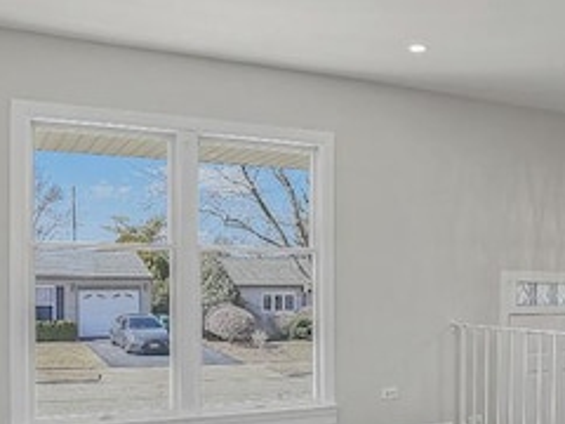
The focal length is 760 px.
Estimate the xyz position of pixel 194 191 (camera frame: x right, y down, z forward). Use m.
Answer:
(-0.55, -0.11, 5.10)

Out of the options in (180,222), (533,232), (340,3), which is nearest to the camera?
(340,3)

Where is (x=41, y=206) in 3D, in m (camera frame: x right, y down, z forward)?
(-1.41, -0.01, 4.83)

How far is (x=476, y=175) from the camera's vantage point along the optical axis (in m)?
5.91

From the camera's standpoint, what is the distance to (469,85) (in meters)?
5.63

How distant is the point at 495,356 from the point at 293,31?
2879 mm

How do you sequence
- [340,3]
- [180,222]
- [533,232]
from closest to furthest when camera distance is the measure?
[340,3] < [180,222] < [533,232]

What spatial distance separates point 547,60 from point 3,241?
3547 millimetres

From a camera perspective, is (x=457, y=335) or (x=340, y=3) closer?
(x=340, y=3)

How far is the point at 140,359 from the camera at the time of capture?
16.1 ft

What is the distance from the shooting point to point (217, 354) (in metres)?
5.08

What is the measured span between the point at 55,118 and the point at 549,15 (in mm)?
2923

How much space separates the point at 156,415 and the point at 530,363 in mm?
3009

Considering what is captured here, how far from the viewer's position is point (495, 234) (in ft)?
19.4

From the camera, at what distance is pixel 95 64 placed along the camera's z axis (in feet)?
16.2

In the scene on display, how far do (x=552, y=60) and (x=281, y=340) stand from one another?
2625mm

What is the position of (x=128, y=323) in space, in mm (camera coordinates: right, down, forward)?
(-949, 720, 4900)

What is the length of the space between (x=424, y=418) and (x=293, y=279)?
148 centimetres

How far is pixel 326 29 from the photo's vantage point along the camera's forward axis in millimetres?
4526

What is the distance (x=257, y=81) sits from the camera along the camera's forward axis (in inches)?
210

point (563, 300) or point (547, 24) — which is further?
point (563, 300)

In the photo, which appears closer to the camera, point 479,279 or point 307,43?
point 307,43

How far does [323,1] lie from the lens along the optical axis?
4.10 metres
